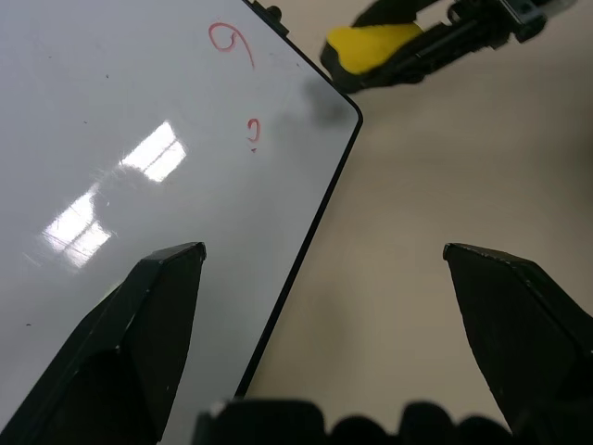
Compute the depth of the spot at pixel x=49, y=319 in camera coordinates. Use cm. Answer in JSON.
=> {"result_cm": 13.4}
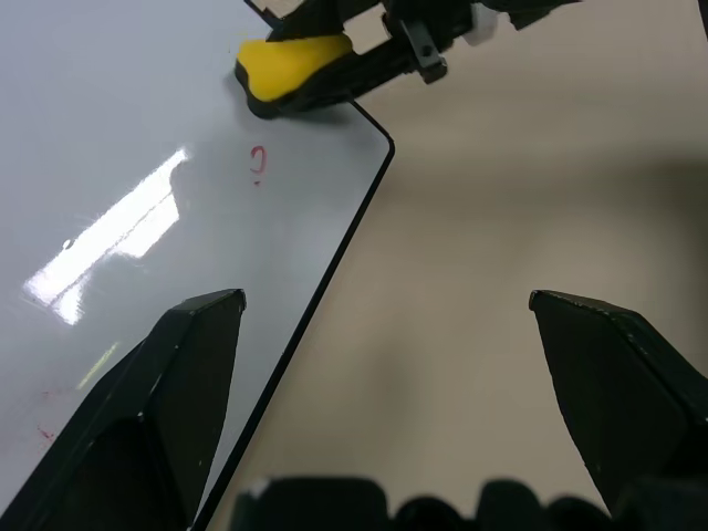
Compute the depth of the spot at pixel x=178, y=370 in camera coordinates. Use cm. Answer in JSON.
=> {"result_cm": 6.6}
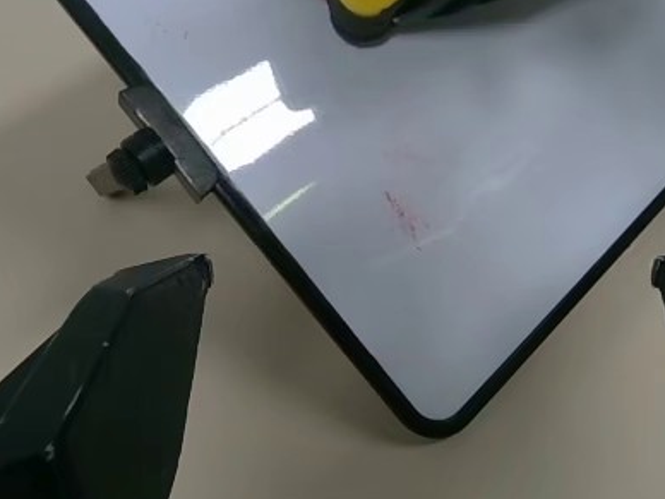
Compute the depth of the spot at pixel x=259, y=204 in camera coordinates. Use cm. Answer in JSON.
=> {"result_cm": 17.2}
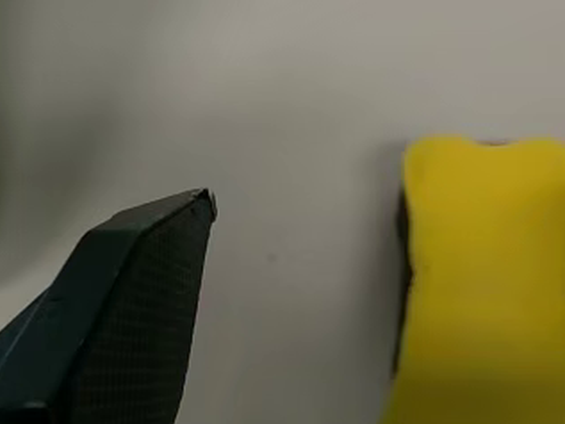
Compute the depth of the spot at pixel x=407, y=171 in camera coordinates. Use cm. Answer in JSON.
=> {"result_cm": 14.0}
